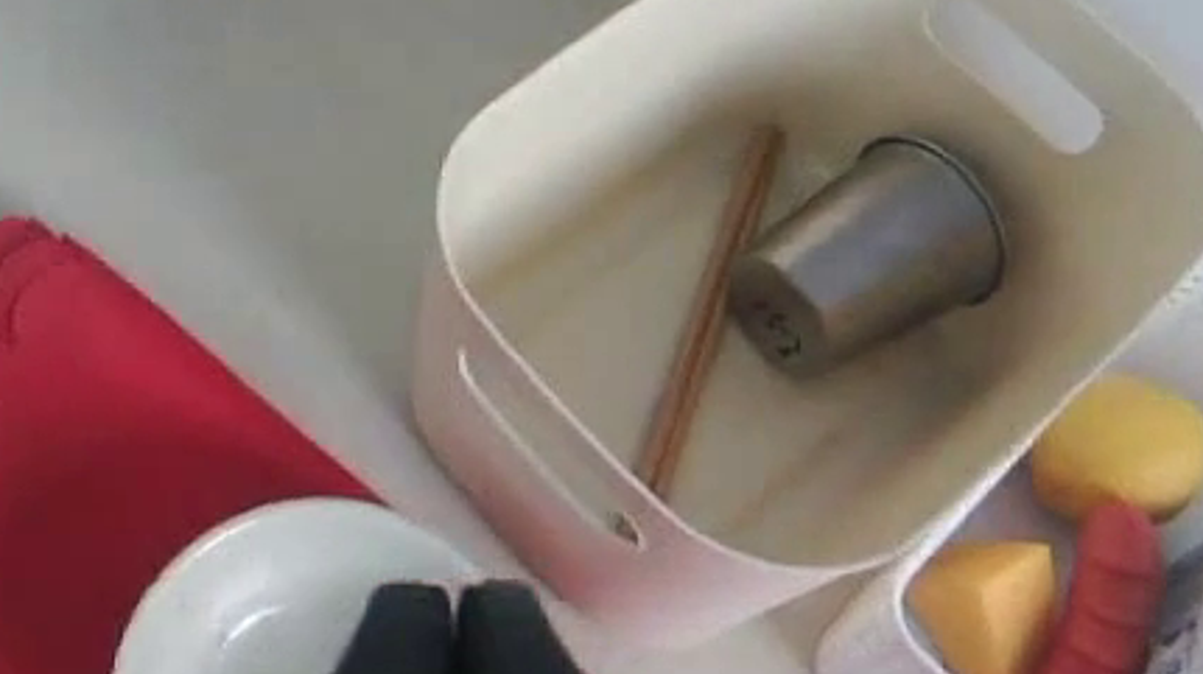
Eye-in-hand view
what move in the camera's directions, left/right, up/down and forward/back, gets the cup located at (893, 244) to where the white basket located at (583, 185) is?
[1] 117mm right, then 23mm up, then 5mm forward
[2] 117mm right, then 23mm down, then 5mm forward
[3] 117mm left, then 23mm down, then 5mm forward
[4] 117mm left, then 23mm up, then 5mm forward
4
Is the cup located at (893, 244) more than 40mm in width?
[1] Yes
[2] No
1
